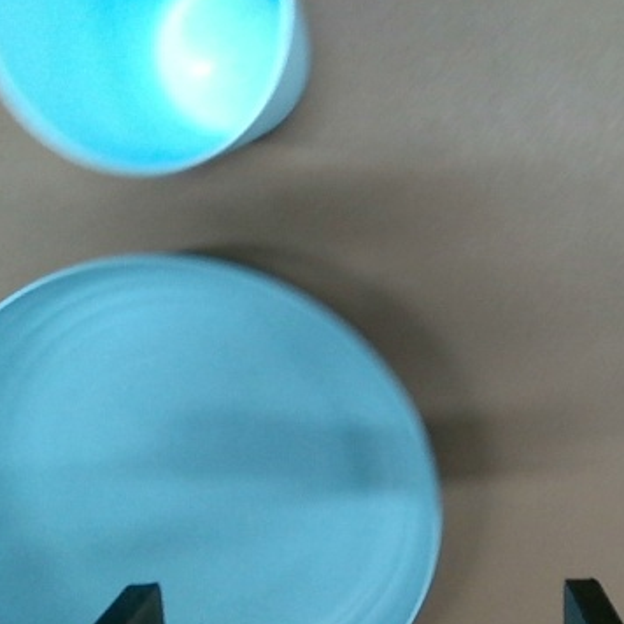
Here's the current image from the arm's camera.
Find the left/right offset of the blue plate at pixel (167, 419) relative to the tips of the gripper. With respect to the gripper tips, the lateral displacement of the blue plate at pixel (167, 419) is 8.6cm left.
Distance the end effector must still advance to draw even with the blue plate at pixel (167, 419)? Along the gripper's pointing direction, the blue plate at pixel (167, 419) lies ahead of the fingertips by 11.3cm.
